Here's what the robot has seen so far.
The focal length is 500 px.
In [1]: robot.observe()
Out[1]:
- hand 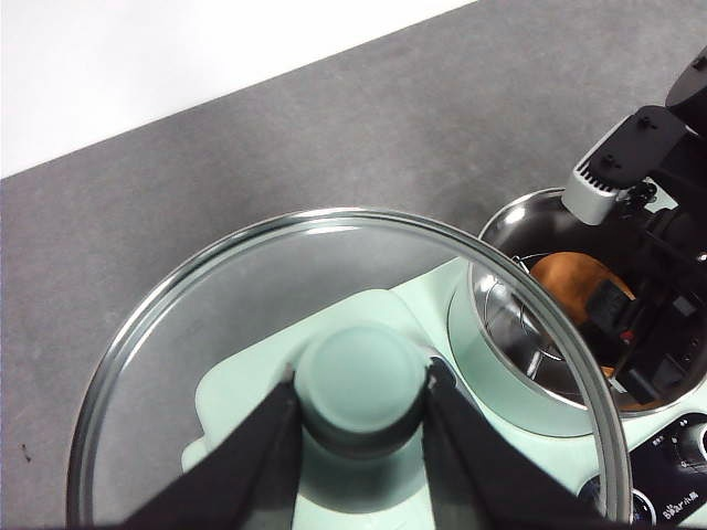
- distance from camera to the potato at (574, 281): 34.4cm
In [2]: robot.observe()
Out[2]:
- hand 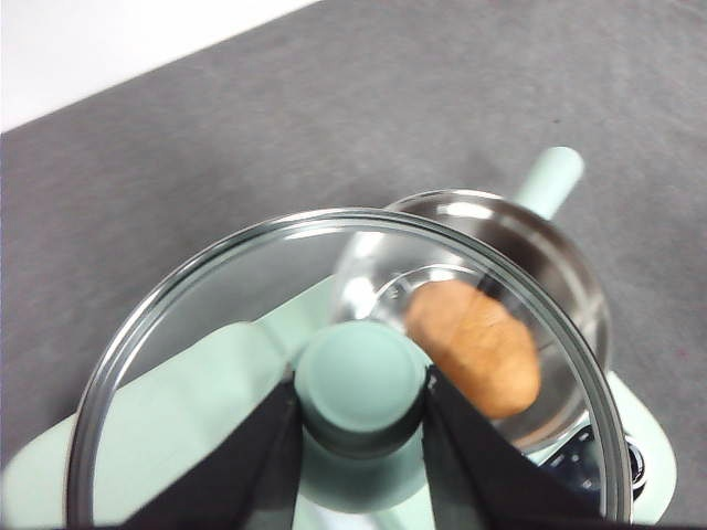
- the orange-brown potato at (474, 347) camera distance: 27.0cm
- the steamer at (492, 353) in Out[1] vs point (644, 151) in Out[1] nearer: point (644, 151) in Out[1]
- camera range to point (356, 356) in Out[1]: 11.2cm
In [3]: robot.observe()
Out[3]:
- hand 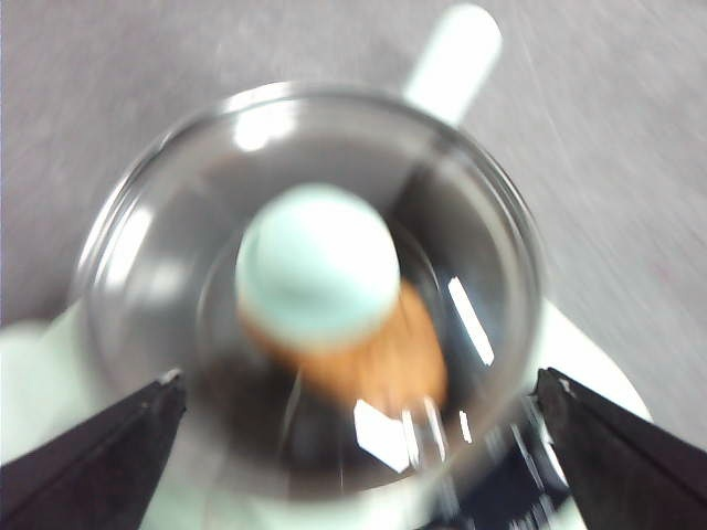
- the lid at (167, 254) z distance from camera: 19.2cm
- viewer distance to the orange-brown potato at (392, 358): 17.6cm
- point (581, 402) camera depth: 10.0cm
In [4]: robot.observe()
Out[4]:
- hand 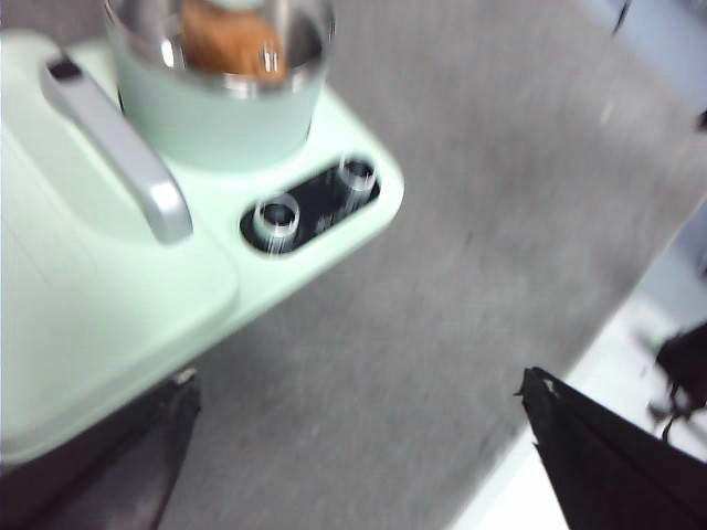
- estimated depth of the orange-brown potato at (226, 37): 34.7cm
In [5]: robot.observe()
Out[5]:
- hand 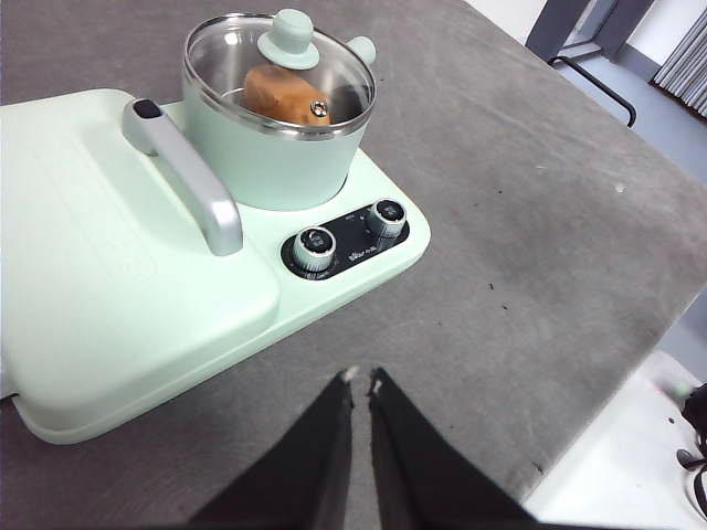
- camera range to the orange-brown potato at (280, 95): 40.7cm
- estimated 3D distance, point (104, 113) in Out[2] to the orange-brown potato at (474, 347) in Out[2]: 42.8cm
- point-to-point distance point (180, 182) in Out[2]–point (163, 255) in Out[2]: 7.6cm
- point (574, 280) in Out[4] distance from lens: 52.1cm
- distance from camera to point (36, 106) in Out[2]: 47.8cm
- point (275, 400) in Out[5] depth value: 38.8cm
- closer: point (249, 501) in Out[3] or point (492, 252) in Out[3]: point (249, 501) in Out[3]
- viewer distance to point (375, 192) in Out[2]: 47.5cm
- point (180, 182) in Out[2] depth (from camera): 46.3cm
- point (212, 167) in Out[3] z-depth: 19.2cm
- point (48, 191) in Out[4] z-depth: 31.3cm
